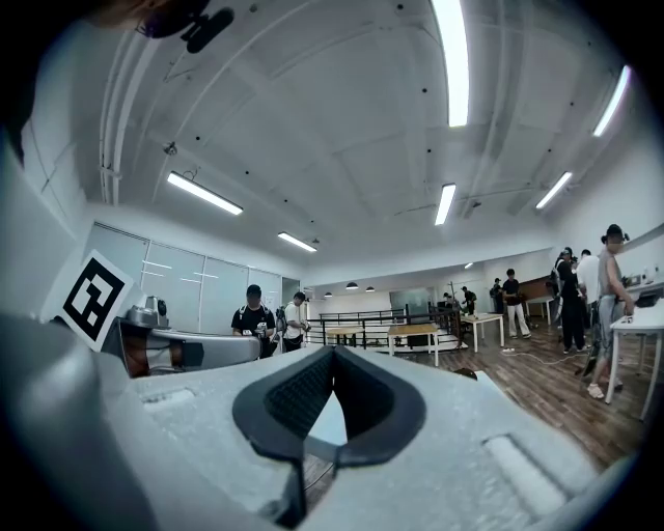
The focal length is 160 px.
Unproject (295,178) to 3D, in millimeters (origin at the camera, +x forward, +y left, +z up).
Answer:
(2729, 735, 1707)

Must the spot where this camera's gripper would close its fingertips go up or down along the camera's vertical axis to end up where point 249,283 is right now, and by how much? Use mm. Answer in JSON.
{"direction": "down", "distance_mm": 332}

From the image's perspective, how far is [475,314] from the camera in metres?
2.868

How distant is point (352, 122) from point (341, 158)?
2.125ft

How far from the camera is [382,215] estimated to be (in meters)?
3.884

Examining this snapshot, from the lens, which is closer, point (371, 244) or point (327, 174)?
point (327, 174)

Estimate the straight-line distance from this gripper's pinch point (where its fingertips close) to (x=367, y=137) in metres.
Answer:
2.795

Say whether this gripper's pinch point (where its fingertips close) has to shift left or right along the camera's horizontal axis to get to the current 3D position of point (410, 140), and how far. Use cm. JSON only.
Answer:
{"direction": "right", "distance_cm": 121.1}

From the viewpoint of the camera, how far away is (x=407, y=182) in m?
2.750

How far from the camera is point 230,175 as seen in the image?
2355 mm

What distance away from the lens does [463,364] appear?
6.969 feet

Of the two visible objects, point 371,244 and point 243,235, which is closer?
point 243,235

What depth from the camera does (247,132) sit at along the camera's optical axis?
1.715m

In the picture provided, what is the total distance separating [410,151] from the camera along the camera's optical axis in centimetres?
209.9

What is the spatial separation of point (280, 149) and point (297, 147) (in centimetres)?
27.5

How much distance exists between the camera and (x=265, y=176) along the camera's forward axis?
2.576m

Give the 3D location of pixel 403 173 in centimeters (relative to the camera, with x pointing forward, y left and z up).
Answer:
(256.8, -132.5, 178.4)

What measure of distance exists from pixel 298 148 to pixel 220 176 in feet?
5.135

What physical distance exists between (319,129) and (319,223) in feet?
8.335

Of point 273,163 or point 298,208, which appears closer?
point 273,163

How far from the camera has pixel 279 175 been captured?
8.547ft

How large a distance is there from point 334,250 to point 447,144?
4048 mm

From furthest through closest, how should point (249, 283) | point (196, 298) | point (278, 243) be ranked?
point (278, 243) > point (249, 283) > point (196, 298)

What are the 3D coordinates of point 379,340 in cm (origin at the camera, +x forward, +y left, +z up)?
(461.8, -146.3, -234.4)

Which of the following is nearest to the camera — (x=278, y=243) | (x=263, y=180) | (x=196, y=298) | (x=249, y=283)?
(x=196, y=298)

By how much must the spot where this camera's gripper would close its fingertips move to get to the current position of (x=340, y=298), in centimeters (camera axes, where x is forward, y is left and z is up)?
(616.9, -31.1, -120.4)

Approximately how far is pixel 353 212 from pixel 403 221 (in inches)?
57.85
